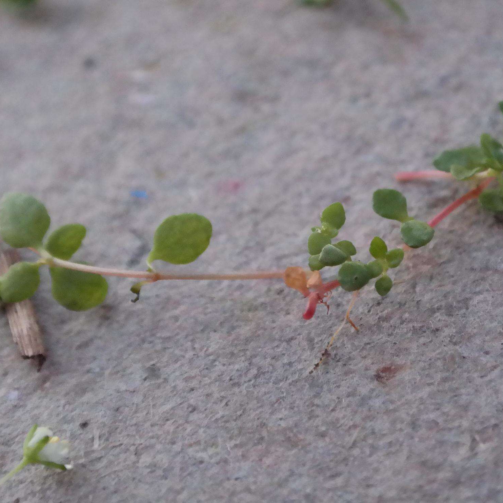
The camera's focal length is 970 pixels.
The green oval leaf at 181,239 lies at roughly 7.9 centimetres from the camera.
The dried woody twig at 23,319 has a depth from the camera of 8.2 centimetres.
The distance from the dried woody twig at 23,319 to the green oval leaf at 181,239 is 1.5 centimetres.
